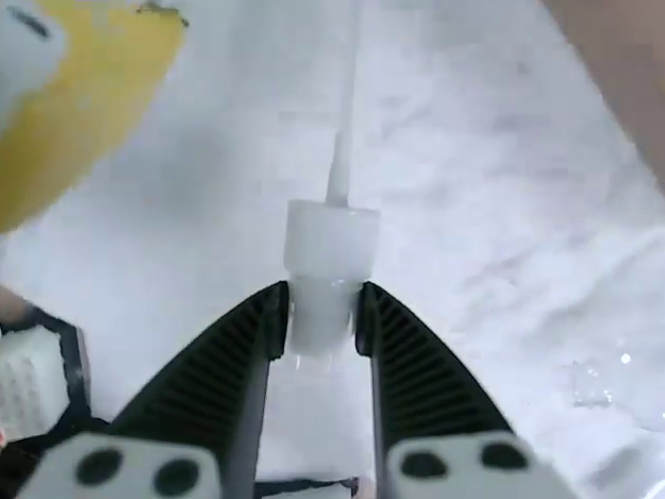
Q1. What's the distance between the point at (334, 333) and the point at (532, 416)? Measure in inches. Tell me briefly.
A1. Straight line: 5.6 inches.

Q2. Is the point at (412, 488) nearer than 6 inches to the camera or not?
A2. yep

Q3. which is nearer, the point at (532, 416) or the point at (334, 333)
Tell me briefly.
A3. Pretty sure it's the point at (334, 333).

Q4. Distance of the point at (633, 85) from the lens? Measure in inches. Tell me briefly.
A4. Depth: 5.8 inches.

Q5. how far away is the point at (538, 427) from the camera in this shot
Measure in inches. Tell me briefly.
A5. The depth is 9.3 inches.

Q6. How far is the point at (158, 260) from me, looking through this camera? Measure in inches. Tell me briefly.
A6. Its depth is about 7.6 inches.

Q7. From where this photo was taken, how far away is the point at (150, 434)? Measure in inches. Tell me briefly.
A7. 3.2 inches.

